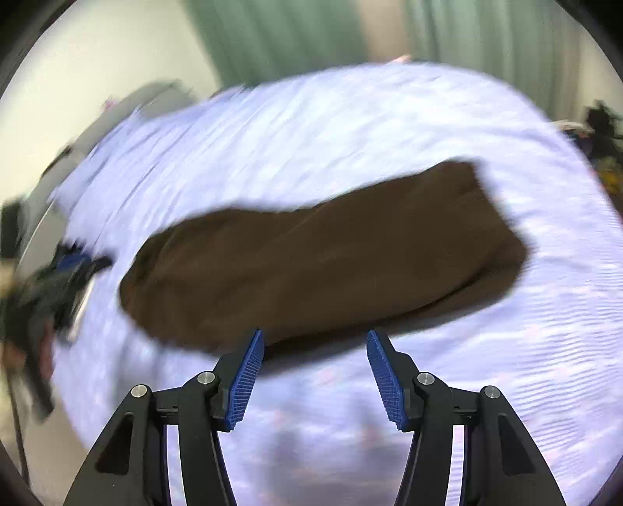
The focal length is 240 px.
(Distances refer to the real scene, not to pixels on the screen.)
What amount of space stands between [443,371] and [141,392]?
0.701 ft

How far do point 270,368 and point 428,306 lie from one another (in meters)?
0.164

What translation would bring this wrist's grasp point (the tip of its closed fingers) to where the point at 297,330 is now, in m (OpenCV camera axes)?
(-0.014, 0.020, 0.075)

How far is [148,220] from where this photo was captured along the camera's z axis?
45.7 centimetres

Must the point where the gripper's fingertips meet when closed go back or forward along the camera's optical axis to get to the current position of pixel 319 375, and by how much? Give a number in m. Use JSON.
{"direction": "forward", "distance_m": 0.074}

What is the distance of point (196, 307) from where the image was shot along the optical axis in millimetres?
252

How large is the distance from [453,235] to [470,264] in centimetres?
3.8

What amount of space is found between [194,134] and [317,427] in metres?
0.955

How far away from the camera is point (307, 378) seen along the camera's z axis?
0.203 meters

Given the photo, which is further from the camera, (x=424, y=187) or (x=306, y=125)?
(x=306, y=125)

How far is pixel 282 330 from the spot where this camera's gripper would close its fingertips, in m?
0.085

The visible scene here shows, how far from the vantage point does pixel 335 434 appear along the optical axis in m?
0.168

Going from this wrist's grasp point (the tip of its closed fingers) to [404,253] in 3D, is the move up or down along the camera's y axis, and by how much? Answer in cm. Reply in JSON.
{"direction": "up", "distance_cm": 4.9}

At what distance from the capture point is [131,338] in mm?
293

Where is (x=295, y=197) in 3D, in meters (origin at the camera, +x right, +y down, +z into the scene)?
(-0.024, -0.097, 0.335)

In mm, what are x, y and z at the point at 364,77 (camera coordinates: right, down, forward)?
(184, -667, 640)

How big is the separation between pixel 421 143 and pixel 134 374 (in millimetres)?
591

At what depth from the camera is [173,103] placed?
1.102 m

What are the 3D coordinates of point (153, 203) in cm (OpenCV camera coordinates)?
(-40.0, -15.7, 49.5)

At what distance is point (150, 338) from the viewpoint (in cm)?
27.9

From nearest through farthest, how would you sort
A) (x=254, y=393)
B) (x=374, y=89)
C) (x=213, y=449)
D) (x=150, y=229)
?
(x=213, y=449)
(x=254, y=393)
(x=150, y=229)
(x=374, y=89)

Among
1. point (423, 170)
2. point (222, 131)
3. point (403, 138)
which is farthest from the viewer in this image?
point (222, 131)

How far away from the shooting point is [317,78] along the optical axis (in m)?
0.742

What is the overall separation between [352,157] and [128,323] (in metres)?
0.470

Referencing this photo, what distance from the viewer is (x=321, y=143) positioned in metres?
0.403

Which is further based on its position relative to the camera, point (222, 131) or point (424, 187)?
point (222, 131)

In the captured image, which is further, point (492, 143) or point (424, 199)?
point (492, 143)
